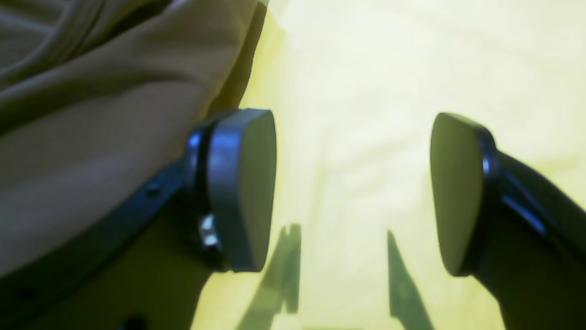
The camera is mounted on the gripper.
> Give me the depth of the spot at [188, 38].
19 centimetres.
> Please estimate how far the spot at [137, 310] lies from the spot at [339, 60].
21 centimetres.
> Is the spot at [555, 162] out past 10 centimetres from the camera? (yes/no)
Yes.
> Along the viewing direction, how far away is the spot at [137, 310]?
7 centimetres.
